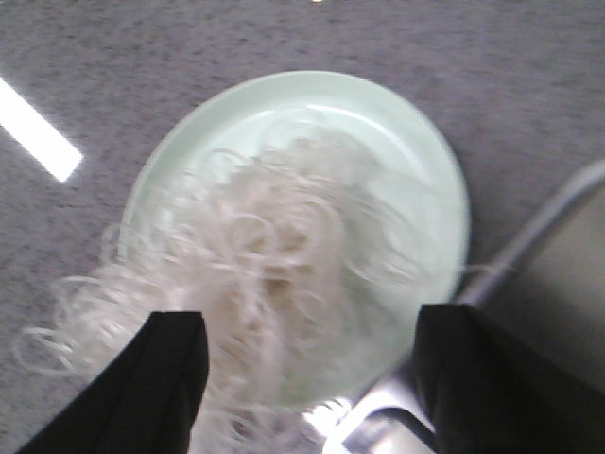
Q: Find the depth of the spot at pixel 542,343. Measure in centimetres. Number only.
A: 19.6
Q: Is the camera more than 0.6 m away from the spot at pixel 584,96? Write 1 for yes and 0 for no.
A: 0
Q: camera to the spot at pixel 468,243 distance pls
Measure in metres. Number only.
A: 0.237
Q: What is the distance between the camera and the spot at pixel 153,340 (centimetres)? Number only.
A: 9.4
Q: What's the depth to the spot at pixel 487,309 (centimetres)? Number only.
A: 20.3
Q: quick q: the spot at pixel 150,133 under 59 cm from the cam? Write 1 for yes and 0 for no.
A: 1
